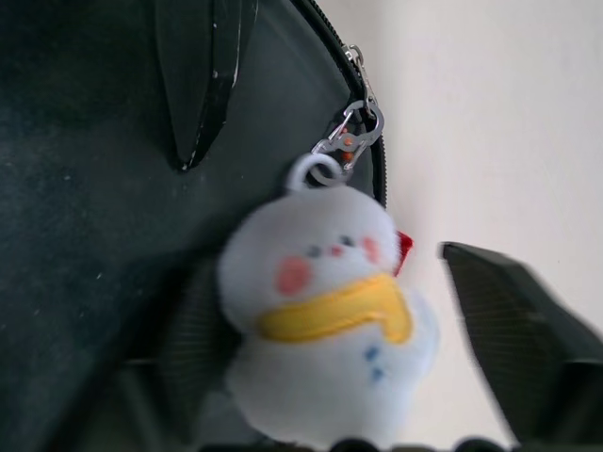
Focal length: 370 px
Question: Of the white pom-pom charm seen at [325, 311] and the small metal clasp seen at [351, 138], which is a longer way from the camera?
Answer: small metal clasp

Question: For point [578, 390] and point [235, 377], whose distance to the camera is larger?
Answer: point [235, 377]

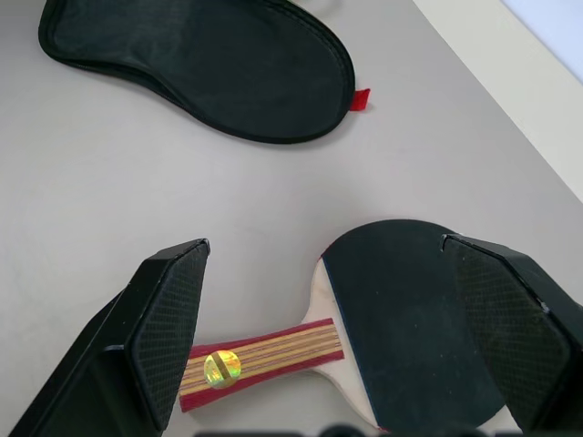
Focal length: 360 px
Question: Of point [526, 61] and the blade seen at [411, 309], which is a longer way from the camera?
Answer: point [526, 61]

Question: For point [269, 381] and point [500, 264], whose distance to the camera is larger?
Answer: point [269, 381]

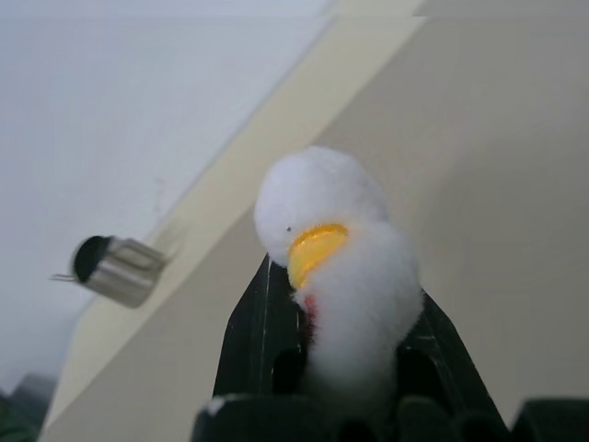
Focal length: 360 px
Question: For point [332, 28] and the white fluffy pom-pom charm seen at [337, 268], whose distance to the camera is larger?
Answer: point [332, 28]

